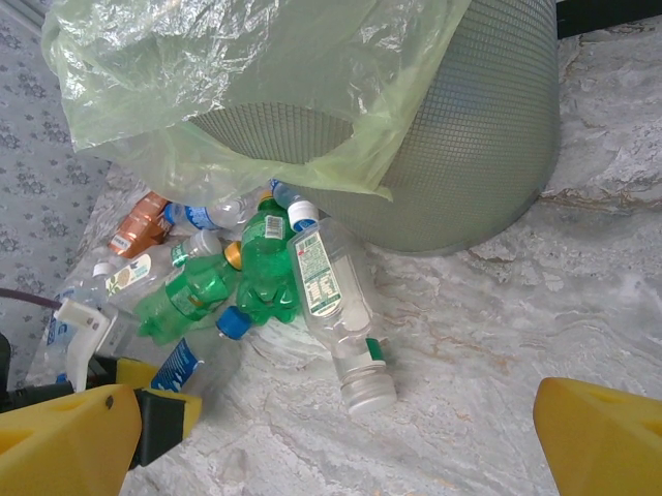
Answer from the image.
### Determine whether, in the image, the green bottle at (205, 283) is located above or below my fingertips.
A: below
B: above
B

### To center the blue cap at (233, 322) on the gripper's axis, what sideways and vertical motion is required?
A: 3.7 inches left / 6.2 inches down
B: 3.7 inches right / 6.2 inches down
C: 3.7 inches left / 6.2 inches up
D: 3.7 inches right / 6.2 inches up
A

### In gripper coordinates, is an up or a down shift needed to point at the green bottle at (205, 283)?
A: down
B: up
A

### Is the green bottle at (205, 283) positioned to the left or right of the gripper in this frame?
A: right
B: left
B

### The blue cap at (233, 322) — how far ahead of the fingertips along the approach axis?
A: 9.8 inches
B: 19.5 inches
A

